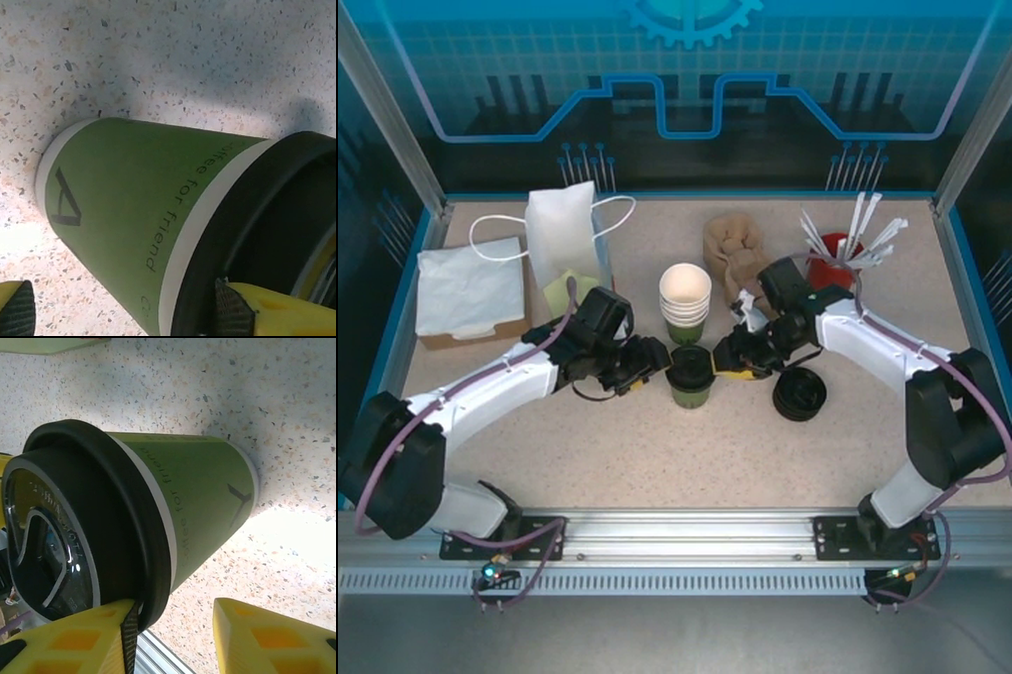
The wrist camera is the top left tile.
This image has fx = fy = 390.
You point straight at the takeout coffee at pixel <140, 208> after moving 4 millimeters right and 5 millimeters up.
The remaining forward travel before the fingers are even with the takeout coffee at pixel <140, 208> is 32 millimeters.
